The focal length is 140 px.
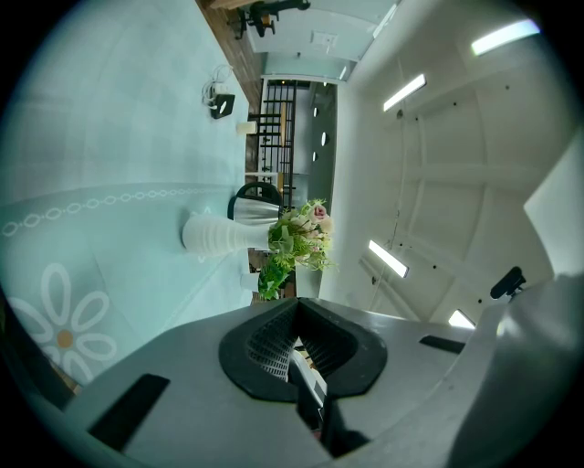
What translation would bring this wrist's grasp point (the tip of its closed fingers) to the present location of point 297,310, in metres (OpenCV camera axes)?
(-0.006, 0.009, -0.011)

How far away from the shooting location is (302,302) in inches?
3.88

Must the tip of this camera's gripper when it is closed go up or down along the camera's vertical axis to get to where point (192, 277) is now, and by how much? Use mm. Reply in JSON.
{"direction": "down", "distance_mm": 64}

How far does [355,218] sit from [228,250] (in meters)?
4.127

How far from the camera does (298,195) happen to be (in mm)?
4959

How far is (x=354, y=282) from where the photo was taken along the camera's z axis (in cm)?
443.6

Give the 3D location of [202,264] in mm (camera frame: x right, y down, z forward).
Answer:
(-258, 95, 334)

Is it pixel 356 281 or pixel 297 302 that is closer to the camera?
pixel 297 302

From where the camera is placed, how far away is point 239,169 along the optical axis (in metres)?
0.574

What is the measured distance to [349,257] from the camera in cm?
429.7

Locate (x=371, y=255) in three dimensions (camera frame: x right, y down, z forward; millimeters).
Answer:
(2230, 734, 3712)

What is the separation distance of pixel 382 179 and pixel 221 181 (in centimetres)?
415.4

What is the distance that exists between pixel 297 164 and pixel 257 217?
4678 mm

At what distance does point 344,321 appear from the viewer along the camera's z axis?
7.1 cm

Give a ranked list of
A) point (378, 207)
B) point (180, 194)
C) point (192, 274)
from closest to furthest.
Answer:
point (180, 194)
point (192, 274)
point (378, 207)

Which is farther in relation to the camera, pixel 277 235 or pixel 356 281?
pixel 356 281

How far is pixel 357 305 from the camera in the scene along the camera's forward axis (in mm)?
4046

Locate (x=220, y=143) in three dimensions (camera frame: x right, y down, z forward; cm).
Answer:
(-24.7, -28.4, 37.8)

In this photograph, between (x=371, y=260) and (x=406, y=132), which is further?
(x=371, y=260)

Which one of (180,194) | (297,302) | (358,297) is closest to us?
(297,302)

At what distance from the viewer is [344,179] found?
3631 mm

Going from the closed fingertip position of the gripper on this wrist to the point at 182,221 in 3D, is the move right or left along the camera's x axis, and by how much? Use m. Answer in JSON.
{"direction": "left", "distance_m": 0.258}

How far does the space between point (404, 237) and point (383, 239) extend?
2.177ft

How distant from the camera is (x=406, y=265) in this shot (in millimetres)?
1808

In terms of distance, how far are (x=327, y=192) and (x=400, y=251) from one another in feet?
10.050

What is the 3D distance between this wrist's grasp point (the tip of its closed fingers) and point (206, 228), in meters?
0.243

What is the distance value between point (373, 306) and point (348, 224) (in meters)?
2.482
